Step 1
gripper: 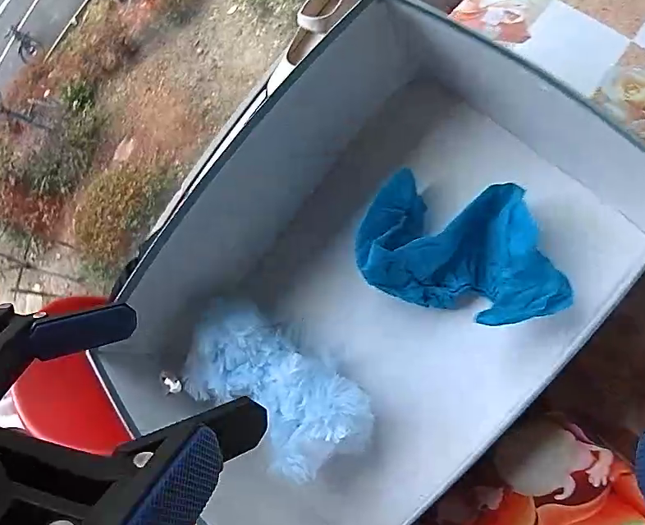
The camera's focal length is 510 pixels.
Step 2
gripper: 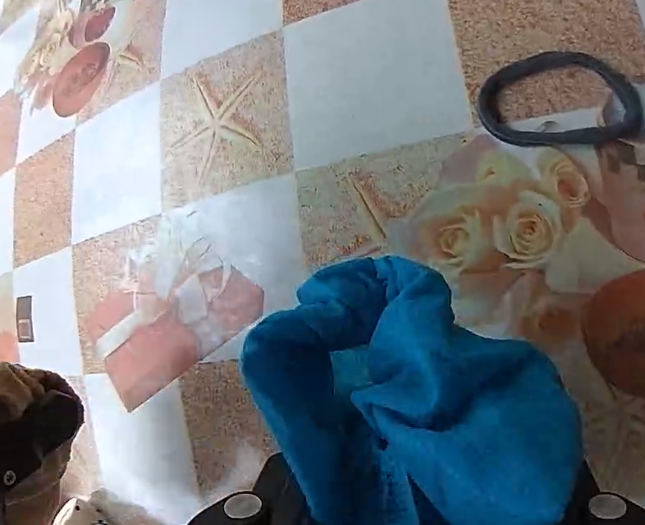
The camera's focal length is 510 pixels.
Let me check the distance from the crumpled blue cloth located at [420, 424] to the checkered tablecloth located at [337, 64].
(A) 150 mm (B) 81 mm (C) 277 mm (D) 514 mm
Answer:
A
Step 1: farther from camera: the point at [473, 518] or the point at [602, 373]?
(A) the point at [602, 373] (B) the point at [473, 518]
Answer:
A
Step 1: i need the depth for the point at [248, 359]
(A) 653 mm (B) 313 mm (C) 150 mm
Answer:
B
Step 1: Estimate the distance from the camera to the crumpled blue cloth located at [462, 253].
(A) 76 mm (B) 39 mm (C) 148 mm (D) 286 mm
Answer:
D
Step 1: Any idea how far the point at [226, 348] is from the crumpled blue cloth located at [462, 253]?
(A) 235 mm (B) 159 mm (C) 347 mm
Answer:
B
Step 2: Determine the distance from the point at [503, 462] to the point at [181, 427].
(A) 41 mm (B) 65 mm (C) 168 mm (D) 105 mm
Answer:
C
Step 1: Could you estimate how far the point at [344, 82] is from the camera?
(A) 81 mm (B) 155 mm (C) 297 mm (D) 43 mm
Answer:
C
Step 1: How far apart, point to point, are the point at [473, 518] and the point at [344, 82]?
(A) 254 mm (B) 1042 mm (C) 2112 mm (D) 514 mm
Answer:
A
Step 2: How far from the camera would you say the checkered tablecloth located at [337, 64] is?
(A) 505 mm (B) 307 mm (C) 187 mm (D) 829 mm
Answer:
C
